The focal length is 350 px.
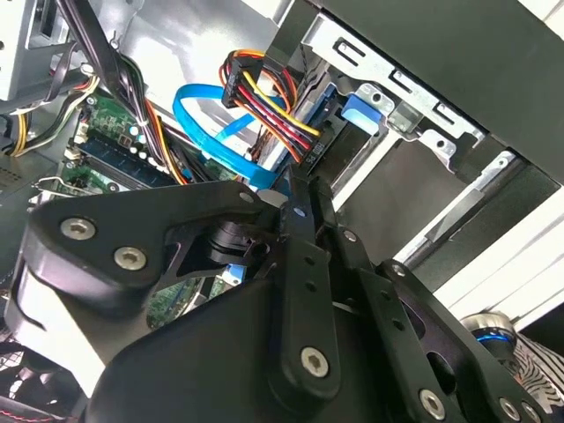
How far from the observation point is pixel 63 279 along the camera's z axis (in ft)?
0.222

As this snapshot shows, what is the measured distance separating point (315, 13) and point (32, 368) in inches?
14.90

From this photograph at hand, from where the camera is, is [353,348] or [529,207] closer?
[353,348]

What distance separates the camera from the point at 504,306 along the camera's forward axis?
0.403 meters

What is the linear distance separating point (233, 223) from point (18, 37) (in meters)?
0.122

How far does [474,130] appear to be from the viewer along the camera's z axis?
138mm

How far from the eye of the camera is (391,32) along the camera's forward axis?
12.0 centimetres

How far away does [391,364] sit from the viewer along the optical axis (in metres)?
0.075

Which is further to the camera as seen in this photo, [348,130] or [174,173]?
[174,173]

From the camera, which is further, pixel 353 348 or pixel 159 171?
pixel 159 171

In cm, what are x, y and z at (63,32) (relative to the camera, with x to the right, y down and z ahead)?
(-17.1, -13.9, 27.1)

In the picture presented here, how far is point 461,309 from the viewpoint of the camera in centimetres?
41.2

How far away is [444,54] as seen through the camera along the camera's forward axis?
4.79 inches

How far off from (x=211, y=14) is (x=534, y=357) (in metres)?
0.506

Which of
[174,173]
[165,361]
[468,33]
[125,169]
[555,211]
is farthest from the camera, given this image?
[555,211]

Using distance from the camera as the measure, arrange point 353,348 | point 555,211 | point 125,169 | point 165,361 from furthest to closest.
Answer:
1. point 555,211
2. point 125,169
3. point 353,348
4. point 165,361

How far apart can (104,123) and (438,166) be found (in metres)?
0.277

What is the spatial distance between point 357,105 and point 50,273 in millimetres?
125

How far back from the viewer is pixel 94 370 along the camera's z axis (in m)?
0.065

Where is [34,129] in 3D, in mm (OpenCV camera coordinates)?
(-230, -75, 323)

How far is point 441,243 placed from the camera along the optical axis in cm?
16.2

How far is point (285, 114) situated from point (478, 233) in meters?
0.102

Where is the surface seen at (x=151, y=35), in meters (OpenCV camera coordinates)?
(-0.108, -0.144, 0.287)
